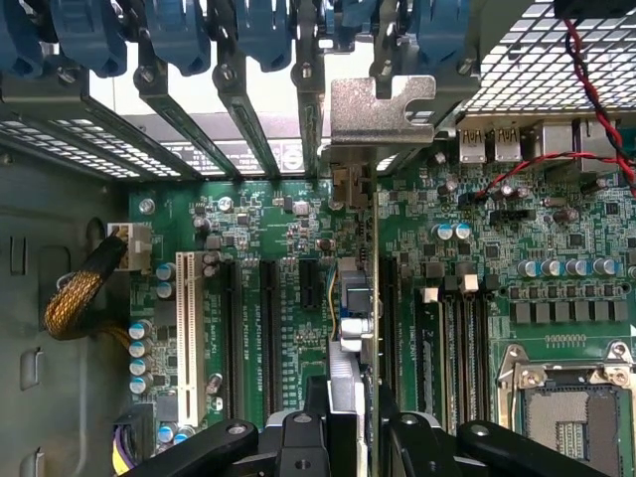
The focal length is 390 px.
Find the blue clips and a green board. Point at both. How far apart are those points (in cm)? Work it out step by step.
Blue clips: pixel (180, 36), depth: about 8.8 cm
Green board: pixel (497, 229), depth: about 20.9 cm
Gap in the image plane: about 13.4 cm
Depth gap = 20.9 - 8.8 = 12.1 cm
Distance = sqrt(gap in the image plane^2 + depth gap^2) = sqrt(13.4^2 + 12.1^2) = 18.1 cm
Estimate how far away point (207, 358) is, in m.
0.21
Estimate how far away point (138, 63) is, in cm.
9.9
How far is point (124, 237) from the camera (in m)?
0.18
